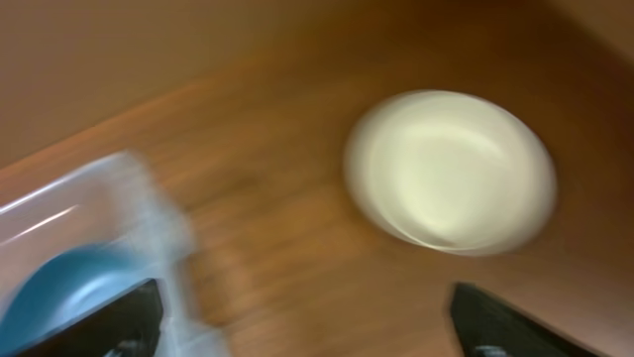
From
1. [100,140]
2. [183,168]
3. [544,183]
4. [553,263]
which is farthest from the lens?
[100,140]

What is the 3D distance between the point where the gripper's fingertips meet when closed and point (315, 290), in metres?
0.301

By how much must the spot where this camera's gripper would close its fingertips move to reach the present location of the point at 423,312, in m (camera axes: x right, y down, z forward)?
(0.121, 0.114, 0.257)

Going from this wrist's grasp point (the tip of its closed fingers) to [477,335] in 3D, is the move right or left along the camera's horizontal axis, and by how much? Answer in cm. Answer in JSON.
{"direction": "right", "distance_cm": 4.1}

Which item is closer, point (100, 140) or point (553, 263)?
point (553, 263)

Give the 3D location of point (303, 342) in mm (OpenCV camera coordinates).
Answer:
(-12, 184, 357)

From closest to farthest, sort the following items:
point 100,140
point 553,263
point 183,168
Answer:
point 553,263 → point 183,168 → point 100,140

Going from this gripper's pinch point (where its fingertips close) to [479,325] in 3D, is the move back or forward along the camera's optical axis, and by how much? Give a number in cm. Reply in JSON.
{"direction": "back", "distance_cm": 1.7}

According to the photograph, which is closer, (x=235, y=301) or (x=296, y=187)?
(x=235, y=301)

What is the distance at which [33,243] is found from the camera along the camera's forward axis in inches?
15.31

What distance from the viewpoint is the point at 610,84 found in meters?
0.436

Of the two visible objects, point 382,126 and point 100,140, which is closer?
point 382,126

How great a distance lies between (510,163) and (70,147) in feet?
2.197

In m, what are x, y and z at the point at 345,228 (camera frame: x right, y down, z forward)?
(0.039, 0.065, 0.406)

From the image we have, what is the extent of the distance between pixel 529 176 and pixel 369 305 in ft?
0.840

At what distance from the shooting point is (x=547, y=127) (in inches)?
16.65

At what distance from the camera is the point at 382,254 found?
1.263 feet

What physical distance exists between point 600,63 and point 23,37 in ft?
2.523

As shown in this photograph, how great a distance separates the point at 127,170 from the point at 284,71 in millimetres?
290

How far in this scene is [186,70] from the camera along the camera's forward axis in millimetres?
535

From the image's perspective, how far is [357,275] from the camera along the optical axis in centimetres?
37.9

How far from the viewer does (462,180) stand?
1.340 feet

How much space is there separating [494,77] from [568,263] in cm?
26.8

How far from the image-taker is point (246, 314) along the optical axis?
37.9cm

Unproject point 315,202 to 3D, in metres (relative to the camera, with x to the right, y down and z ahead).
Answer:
(0.002, 0.034, 0.426)

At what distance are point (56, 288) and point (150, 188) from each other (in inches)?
6.36

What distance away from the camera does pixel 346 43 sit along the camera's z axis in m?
0.540
